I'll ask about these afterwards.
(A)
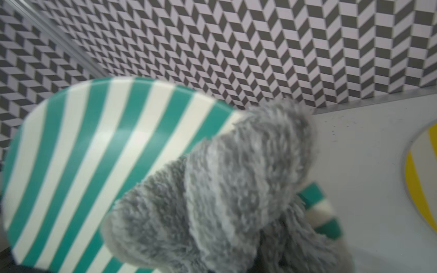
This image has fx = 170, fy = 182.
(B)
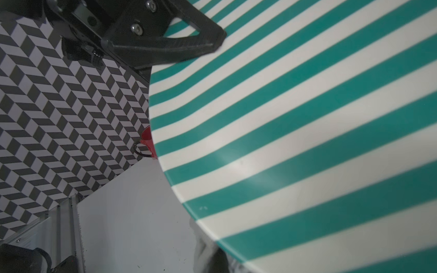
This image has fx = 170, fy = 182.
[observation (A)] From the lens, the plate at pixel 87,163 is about 12.2 cm away.
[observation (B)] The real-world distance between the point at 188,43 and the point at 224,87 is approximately 4.3 cm.
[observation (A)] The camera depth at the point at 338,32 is 30.9 cm.
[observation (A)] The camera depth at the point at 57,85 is 53.1 cm.
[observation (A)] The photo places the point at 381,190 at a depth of 28.6 cm.
